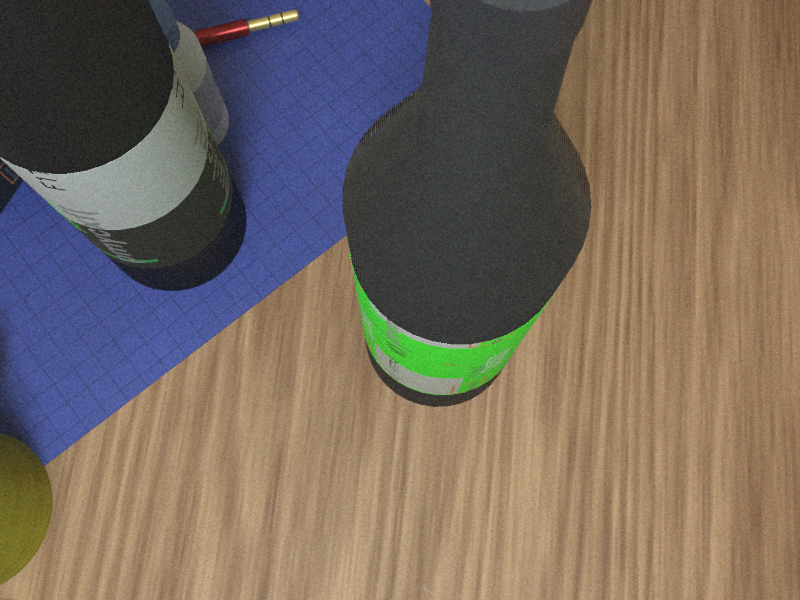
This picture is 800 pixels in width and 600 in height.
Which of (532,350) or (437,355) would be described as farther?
(532,350)

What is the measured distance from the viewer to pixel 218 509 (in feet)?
1.32

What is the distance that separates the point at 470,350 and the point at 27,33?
16.9cm

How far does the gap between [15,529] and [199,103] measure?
21.9 centimetres

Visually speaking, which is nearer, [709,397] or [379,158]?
[379,158]

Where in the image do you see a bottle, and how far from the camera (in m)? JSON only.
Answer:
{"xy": [467, 199], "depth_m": 0.201}

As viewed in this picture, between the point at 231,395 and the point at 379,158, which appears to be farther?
the point at 231,395

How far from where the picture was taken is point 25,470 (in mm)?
383

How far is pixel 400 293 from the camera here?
0.780 ft

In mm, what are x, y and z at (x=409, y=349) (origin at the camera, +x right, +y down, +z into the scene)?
(3, 18, 298)

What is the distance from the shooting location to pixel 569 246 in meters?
0.23

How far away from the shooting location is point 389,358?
34.1 cm

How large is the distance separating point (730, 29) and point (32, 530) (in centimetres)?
46.3

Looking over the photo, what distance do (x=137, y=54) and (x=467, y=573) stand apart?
277 mm

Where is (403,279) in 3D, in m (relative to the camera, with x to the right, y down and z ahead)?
(0.001, -0.006, 0.233)

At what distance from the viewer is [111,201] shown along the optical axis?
0.32 metres

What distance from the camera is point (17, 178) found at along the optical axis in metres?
0.44

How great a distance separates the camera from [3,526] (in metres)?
0.35
